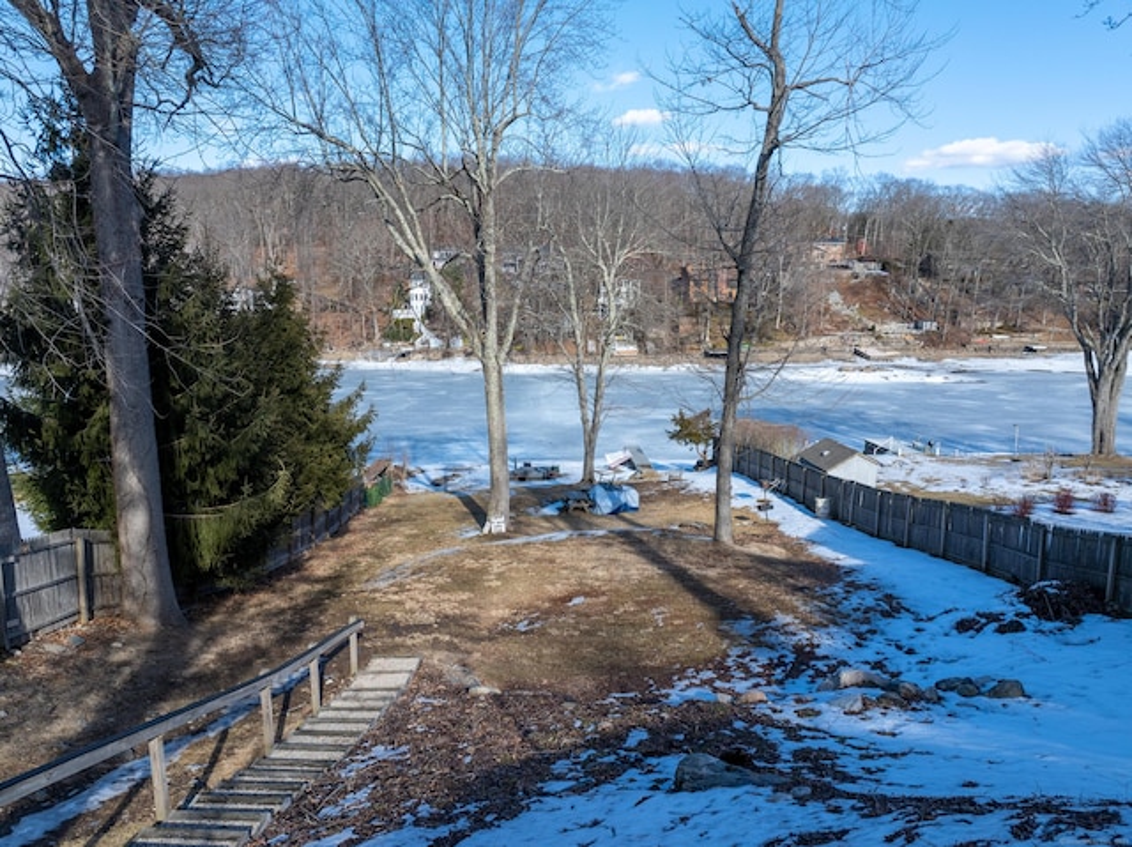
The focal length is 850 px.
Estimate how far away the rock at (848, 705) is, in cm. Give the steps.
Edge pixels: (833, 706), (864, 694)
Physical size: about 31.8 cm
Apparent size = sqrt((864 - 833)^2 + (706 - 694)^2) = 33 px
Distance = focal length * physical size / apparent size = 850 * 31.8 / 33 = 819.1 cm
